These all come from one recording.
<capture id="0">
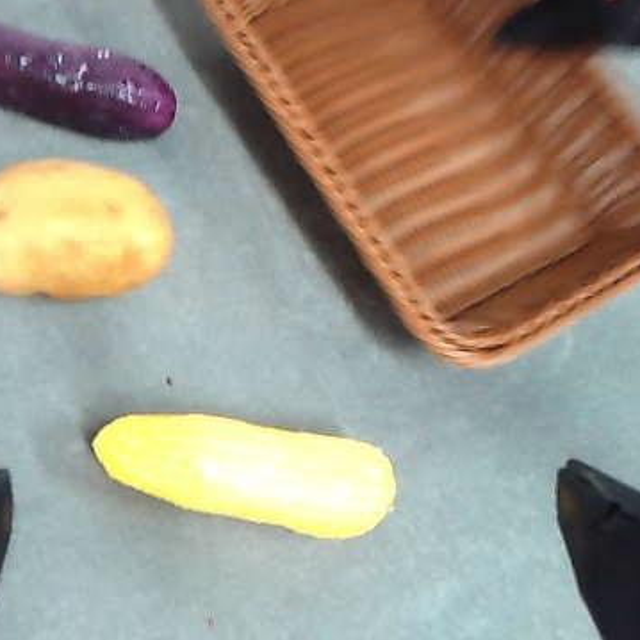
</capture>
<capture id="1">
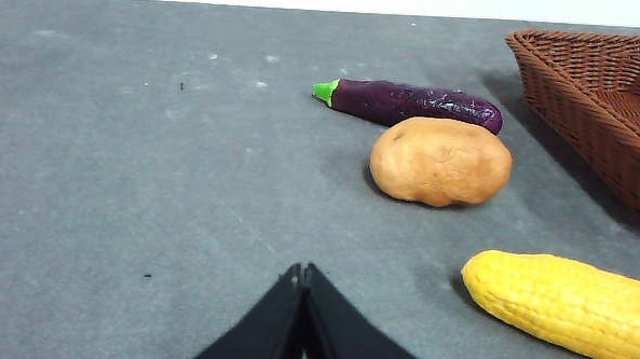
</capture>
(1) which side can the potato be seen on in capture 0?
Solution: Left
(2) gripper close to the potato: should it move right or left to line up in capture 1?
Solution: Right
